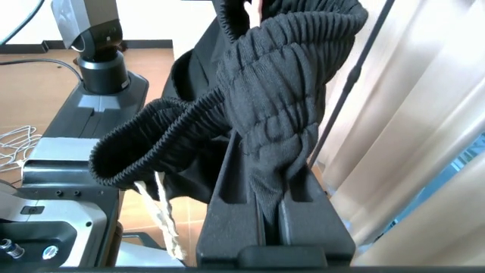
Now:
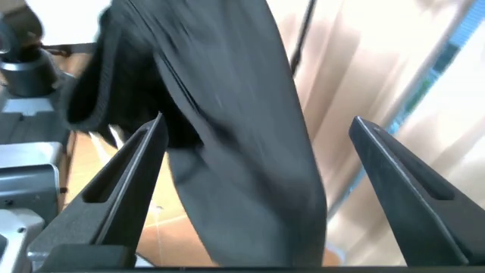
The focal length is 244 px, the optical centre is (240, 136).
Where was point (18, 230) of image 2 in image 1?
[86, 224]
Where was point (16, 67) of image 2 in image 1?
[93, 66]
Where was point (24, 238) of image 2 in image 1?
[91, 231]
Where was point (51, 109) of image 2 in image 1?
[118, 107]
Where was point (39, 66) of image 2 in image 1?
[113, 66]
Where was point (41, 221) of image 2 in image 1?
[104, 216]
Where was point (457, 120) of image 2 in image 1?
out of view
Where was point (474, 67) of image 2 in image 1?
out of view
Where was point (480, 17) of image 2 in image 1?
out of view
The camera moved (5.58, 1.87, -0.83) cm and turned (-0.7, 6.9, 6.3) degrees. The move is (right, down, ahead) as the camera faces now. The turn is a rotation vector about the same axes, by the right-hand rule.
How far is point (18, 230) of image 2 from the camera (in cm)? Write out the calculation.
In image 1: (86, 224)
Lens distortion: too large to triangulate
Depth by eye ~ 32.3 cm
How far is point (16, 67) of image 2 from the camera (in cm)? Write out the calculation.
In image 1: (93, 66)
Lens distortion: too large to triangulate
Depth by eye ~ 41.8 cm
